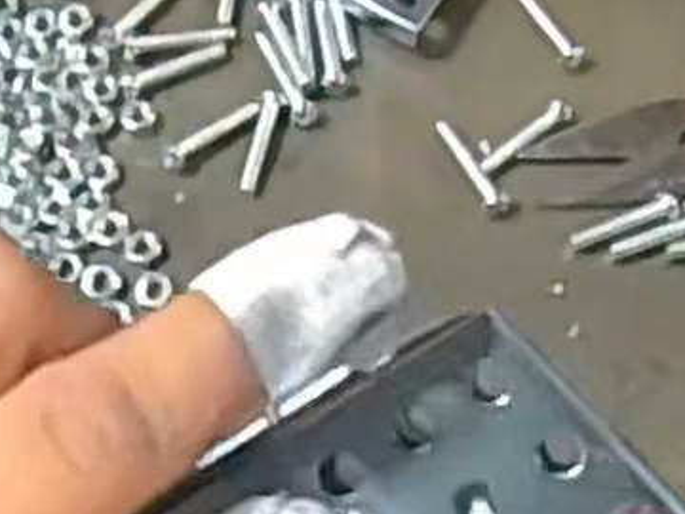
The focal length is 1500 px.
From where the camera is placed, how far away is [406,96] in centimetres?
30.6

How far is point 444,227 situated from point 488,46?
43 millimetres

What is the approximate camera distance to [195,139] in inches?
11.65

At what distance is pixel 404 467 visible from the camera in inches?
6.70

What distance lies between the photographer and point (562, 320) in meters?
0.287

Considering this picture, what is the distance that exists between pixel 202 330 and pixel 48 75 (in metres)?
0.160

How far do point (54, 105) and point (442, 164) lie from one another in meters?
0.079

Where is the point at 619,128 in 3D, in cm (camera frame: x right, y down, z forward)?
(5.6, -2.6, 30.4)

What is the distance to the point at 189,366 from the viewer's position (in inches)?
6.05

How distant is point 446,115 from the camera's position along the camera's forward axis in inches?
11.96

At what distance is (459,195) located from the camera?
297mm

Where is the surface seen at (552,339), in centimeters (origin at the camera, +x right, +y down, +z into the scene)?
(4.0, 1.6, 28.5)

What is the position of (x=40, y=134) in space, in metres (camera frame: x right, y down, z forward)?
(-0.060, -0.024, 0.297)

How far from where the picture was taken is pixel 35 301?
0.157 m

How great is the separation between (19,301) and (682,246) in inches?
6.68

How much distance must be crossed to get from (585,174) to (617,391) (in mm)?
46

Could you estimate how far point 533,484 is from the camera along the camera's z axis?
0.167 m

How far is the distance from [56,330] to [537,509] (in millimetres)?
56
